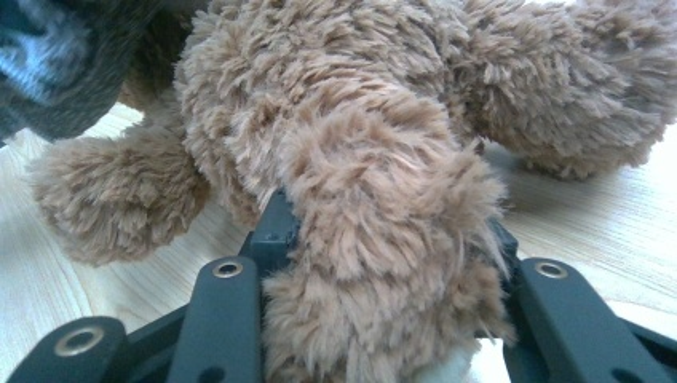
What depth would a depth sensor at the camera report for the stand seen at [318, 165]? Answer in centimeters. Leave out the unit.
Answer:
no stand in this image
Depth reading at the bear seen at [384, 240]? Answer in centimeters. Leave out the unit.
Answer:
6.7
